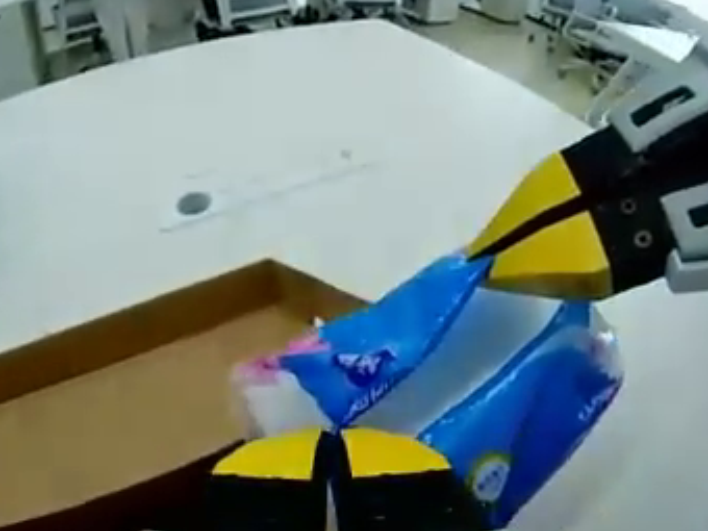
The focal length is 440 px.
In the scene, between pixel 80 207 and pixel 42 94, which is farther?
pixel 42 94

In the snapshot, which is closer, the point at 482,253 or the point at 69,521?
the point at 482,253

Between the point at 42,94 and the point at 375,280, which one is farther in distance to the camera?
the point at 42,94

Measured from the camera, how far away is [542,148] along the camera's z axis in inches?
24.81

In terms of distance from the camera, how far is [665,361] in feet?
1.194

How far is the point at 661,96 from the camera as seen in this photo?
0.115 m

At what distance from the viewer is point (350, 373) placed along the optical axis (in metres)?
0.129

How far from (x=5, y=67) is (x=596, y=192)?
10.418ft

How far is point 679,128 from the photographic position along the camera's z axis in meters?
0.108

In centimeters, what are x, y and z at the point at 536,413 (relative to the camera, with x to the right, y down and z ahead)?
(5.9, 4.9, 12.9)

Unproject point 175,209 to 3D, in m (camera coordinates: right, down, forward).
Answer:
(-0.201, -0.062, 0.468)

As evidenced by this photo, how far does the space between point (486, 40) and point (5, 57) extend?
3.908 metres

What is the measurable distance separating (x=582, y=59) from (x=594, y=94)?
2.094 feet

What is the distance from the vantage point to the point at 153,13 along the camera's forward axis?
231.4 cm

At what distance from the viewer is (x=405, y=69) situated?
808mm

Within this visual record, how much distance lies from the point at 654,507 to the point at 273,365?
348 millimetres

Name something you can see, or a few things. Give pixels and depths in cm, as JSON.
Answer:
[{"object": "open brown cardboard box", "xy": [69, 415], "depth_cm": 24.8}, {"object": "blue plastic pack", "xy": [494, 377], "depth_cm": 13.6}]

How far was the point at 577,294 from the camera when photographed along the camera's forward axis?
0.120 meters
